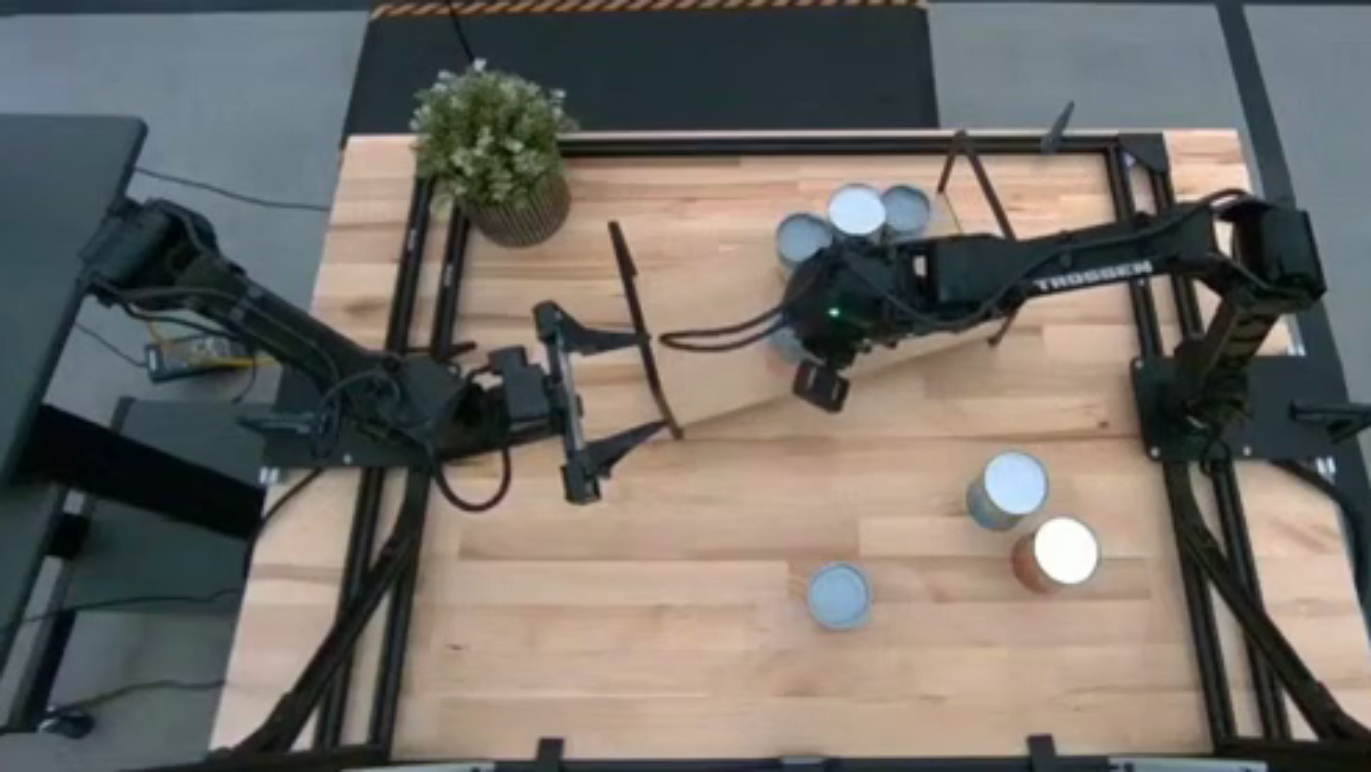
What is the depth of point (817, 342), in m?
0.896
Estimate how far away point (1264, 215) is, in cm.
70.0
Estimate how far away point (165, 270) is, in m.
0.751
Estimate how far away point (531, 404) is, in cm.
71.9
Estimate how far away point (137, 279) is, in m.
0.735
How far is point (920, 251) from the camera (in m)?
0.791
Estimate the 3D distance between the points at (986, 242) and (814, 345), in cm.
22.9
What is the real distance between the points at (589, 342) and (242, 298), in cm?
28.5
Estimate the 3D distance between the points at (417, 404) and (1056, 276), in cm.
51.9
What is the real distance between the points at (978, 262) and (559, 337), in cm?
37.9
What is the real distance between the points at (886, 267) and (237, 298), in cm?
54.7
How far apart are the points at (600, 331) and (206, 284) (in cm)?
31.8
